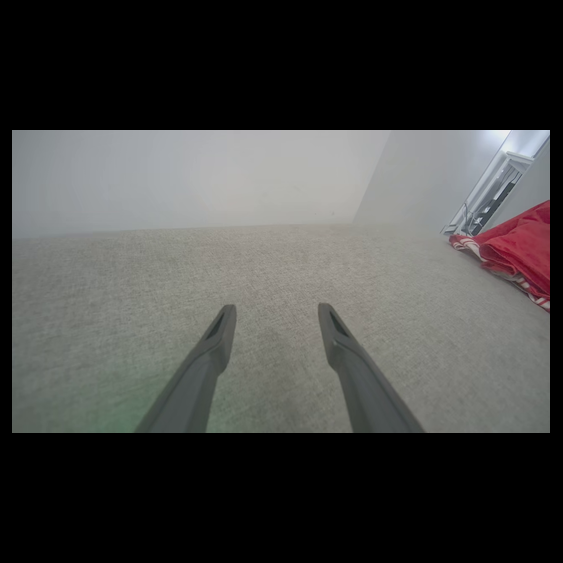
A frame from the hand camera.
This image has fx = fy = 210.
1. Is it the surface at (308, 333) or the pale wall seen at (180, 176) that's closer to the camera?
surface at (308, 333)
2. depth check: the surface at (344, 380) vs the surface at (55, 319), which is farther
surface at (55, 319)
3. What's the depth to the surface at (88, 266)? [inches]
6.0
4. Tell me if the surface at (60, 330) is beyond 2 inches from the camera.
yep
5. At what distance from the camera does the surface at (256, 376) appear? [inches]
4.3
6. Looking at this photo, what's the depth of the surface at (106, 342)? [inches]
4.3
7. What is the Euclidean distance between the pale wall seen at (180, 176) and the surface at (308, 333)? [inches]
12.7
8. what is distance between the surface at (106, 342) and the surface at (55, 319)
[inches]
1.5
